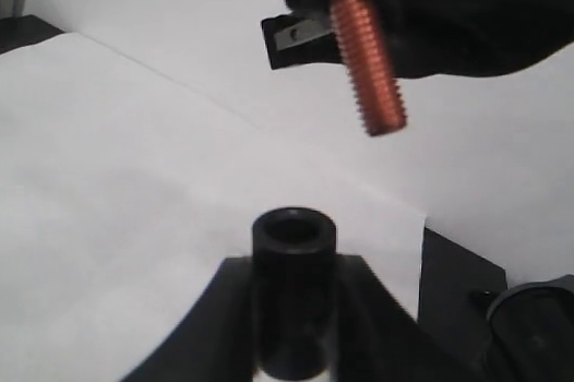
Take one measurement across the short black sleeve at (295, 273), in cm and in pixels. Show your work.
True span ≈ 3.4 cm
Edge pixels: (295, 207), (295, 381)
Span in pixels = 381 - 207 = 174 px
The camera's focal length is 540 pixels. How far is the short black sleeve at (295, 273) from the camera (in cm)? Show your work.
Depth = focal length · true span / span in pixels = 540 · 3.4 / 174 = 10.6 cm
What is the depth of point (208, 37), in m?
0.699
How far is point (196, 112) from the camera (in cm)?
74.5
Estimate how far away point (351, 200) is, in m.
0.717
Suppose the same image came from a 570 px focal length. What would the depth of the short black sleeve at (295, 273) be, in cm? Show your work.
Depth = focal length · true span / span in pixels = 570 · 3.4 / 174 = 11.1 cm
